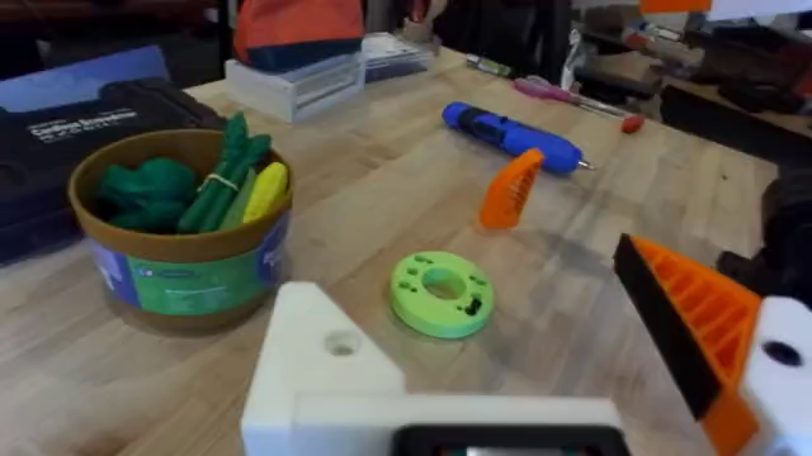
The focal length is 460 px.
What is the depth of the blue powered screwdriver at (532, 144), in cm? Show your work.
Actual size ≈ 22.0 cm
Opposite edges: (445, 107), (586, 168)
Size in pixels = √((586 - 445)² + (168 - 107)²) = 154 px
Depth = focal length · actual size / size in pixels = 460 · 22.0 / 154 = 65.7 cm
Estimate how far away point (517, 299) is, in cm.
41.7
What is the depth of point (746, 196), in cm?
66.2
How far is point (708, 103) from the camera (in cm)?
134.2
